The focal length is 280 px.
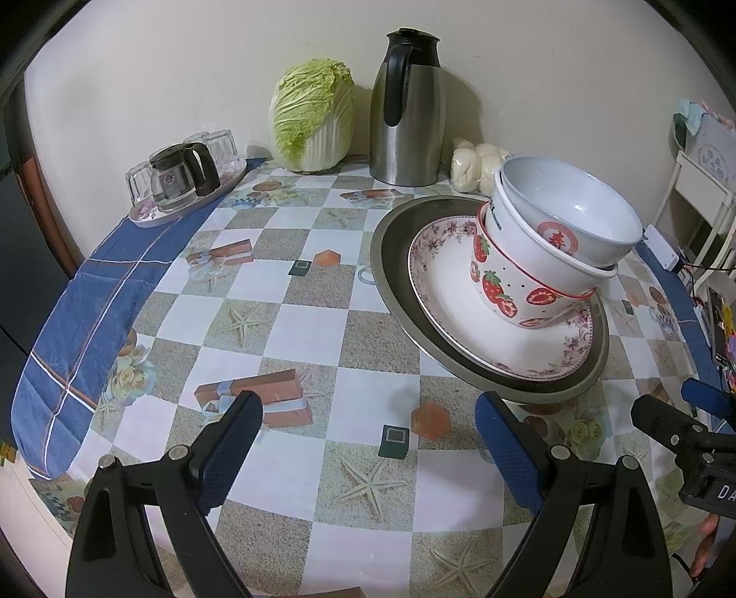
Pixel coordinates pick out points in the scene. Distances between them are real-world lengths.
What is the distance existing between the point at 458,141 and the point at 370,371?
44.7 centimetres

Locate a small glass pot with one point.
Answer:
[184,177]

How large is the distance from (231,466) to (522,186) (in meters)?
0.253

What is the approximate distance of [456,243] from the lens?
0.262m

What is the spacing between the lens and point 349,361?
0.229 metres

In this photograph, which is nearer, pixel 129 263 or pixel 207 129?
pixel 129 263

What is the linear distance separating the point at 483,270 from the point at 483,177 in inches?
11.32

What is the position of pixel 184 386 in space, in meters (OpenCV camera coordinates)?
(-0.160, 0.062, 0.206)

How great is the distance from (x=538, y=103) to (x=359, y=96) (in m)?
0.372

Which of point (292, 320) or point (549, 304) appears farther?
point (292, 320)

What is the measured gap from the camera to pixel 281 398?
0.680 ft

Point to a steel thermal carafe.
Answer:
(407,111)

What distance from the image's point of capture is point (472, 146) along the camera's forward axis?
16.68 inches

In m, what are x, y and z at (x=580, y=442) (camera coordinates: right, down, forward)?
(0.185, 0.110, 0.174)

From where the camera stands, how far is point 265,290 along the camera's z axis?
0.912 feet

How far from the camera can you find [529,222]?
0.141 m

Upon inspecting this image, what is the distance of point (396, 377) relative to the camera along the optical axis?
0.221m

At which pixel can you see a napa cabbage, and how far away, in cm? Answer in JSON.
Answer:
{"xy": [313, 115], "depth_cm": 35.2}

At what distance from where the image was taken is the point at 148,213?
0.406 metres
